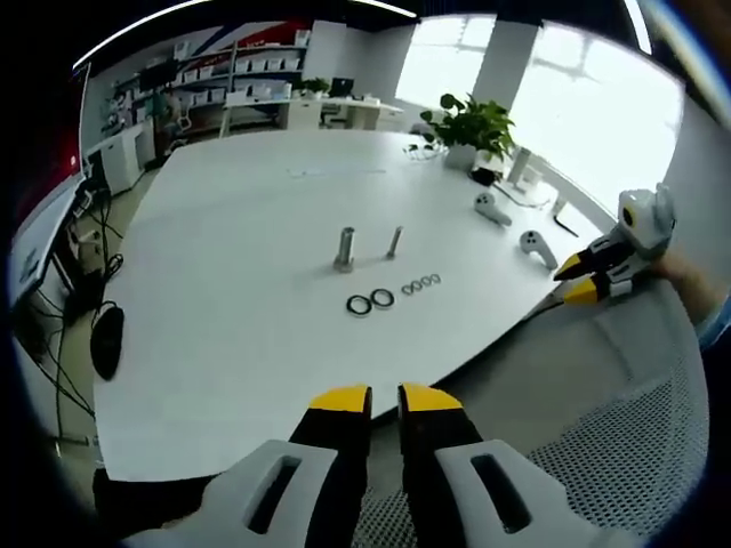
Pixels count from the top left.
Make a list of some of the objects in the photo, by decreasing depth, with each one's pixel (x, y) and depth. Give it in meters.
1. computer monitor: [342, 87], 2.954 m
2. green potted plant: [316, 87], 2.540 m
3. white desk: [303, 113], 2.419 m
4. green potted plant: [471, 127], 0.795 m
5. white VR controller: [484, 203], 0.627 m
6. white VR controller: [531, 241], 0.538 m
7. large silver metal bolt: [343, 263], 0.361 m
8. white desk: [263, 274], 0.328 m

